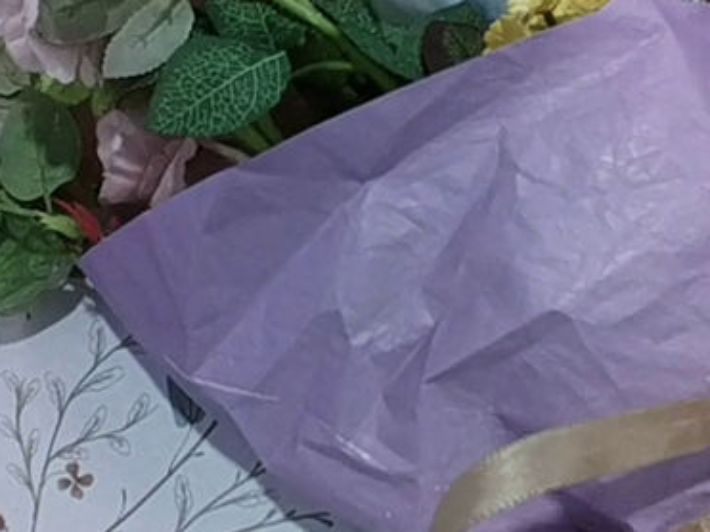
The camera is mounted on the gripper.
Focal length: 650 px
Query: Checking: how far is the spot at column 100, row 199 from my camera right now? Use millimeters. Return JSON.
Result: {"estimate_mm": 202}
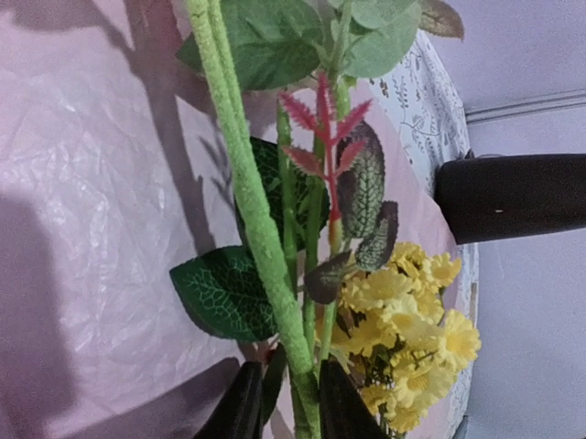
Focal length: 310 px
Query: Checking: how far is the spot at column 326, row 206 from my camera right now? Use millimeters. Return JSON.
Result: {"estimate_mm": 84}
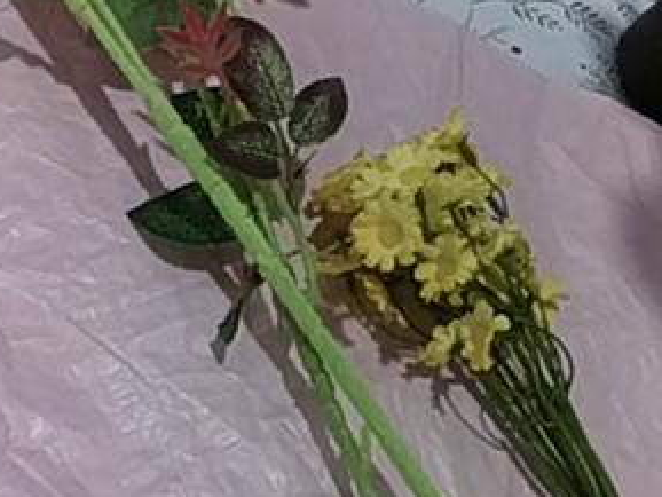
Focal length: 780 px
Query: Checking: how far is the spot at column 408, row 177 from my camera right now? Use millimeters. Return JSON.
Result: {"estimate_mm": 232}
